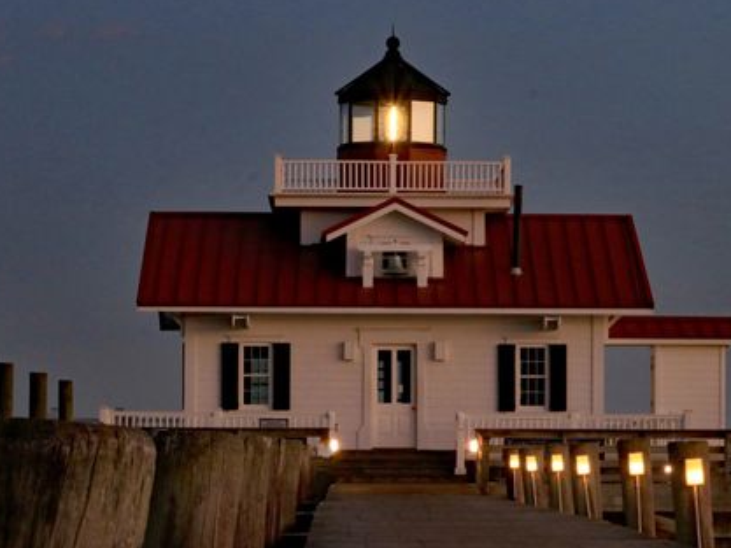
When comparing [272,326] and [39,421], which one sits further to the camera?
[272,326]

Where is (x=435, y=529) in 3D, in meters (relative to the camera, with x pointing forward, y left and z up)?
(17.22, -0.61, -2.24)

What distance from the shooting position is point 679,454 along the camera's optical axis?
1549cm

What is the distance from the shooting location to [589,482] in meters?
22.2

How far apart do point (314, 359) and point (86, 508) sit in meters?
36.0

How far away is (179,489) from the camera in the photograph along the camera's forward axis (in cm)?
737

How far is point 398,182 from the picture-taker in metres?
42.1

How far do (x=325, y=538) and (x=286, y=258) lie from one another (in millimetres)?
26252

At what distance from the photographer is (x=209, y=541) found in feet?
24.7

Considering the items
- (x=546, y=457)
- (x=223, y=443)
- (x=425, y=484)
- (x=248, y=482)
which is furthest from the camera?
(x=425, y=484)

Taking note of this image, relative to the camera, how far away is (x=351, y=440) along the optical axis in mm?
39904

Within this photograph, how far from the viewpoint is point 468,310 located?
39.7 meters

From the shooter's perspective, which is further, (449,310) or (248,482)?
(449,310)

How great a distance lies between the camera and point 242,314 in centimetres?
3993

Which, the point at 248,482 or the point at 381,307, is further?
the point at 381,307

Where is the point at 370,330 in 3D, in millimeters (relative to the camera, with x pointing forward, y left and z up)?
(40615, -109, -1157)

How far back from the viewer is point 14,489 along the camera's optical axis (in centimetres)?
427

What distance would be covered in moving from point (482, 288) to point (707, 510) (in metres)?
24.7

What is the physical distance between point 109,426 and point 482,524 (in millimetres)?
13766

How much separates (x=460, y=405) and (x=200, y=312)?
560cm

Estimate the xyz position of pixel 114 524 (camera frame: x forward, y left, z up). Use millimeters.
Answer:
(4575, 582, -582)

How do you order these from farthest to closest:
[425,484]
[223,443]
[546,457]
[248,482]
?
[425,484] > [546,457] > [248,482] > [223,443]

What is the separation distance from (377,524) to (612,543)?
13.2ft
